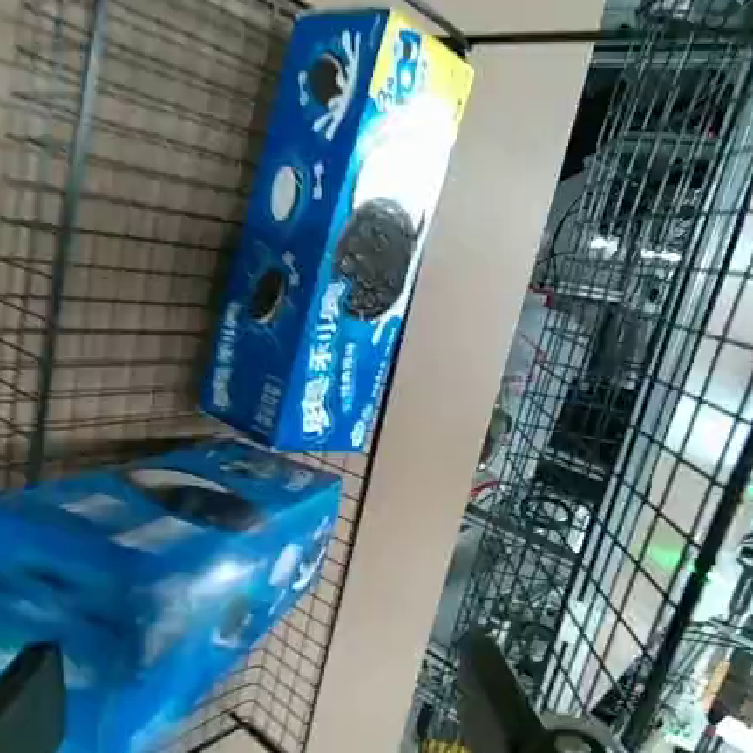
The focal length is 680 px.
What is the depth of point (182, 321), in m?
0.293
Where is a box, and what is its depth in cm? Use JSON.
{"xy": [370, 98], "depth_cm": 24.6}
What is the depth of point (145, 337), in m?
0.283
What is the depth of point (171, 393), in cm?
30.2
